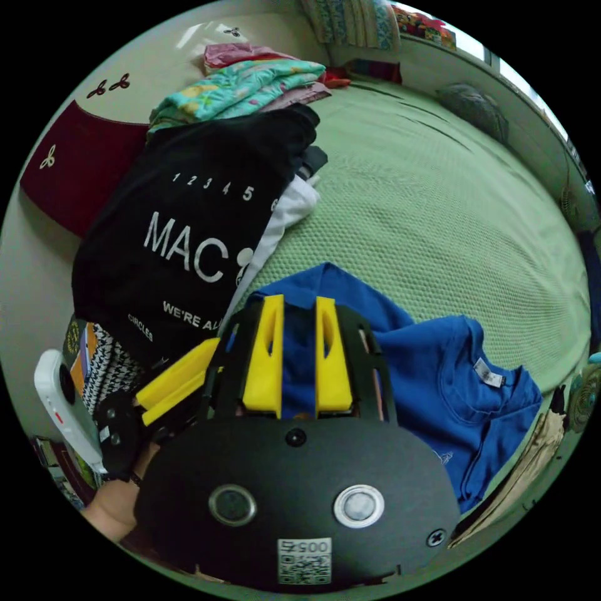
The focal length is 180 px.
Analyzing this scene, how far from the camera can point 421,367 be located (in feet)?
0.510

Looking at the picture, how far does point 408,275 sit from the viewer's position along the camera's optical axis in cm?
18.8

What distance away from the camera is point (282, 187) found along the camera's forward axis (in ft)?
0.458

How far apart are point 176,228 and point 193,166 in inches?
2.83

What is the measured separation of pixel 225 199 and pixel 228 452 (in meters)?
0.172

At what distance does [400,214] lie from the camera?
203 millimetres

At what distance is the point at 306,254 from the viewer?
0.688ft

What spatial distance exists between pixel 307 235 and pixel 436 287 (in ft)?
0.582

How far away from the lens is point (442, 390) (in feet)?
0.479

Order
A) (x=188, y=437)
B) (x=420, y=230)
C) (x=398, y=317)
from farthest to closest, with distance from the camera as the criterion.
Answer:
(x=420, y=230) > (x=398, y=317) > (x=188, y=437)

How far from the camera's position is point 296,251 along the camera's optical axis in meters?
0.212

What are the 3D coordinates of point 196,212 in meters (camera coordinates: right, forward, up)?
(-0.100, 0.135, 0.087)

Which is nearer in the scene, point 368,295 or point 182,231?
point 182,231

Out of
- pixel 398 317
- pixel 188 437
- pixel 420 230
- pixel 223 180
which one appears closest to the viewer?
pixel 188 437

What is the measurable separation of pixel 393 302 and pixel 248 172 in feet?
0.634

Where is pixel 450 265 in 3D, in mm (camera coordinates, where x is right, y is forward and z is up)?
(197, 182, 52)

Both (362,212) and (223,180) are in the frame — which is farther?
(362,212)

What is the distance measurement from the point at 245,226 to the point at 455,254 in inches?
10.45

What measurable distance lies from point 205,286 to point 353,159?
315 millimetres

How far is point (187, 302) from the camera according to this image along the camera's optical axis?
15.6 cm

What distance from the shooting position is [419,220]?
19.8 cm

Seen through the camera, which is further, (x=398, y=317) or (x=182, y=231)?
(x=398, y=317)

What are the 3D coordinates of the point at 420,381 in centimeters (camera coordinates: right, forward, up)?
(12.8, 15.6, -8.3)
